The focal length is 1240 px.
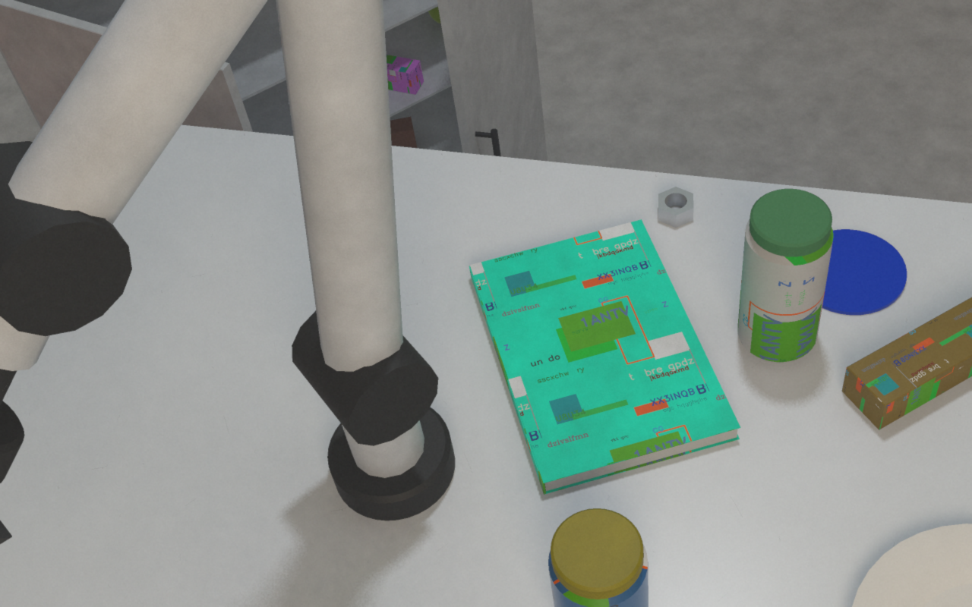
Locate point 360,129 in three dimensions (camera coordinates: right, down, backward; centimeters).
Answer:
(-7.3, -10.1, -71.6)

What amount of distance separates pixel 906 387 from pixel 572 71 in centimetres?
179.2

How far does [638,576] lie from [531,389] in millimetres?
234

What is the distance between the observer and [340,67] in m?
0.681

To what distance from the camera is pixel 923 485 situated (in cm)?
95.1

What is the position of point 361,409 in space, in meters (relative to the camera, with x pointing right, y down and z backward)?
(-0.087, 0.074, -0.862)

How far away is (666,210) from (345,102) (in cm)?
50.4

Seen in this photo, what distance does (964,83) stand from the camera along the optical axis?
250.9 centimetres

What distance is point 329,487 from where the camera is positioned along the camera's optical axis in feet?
3.306

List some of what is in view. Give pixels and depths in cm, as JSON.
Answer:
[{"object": "coaster", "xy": [863, 274], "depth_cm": 108.3}, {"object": "nut", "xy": [676, 214], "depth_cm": 113.3}]

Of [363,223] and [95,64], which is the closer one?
[95,64]

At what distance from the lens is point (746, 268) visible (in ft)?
3.207

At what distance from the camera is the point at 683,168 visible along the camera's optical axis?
2.444m

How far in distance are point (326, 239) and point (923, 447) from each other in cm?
50.8

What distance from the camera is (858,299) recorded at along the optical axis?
1066 millimetres

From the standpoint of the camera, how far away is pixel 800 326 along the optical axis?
996mm

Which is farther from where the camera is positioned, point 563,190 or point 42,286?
point 563,190

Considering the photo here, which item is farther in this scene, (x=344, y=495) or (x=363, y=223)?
(x=344, y=495)
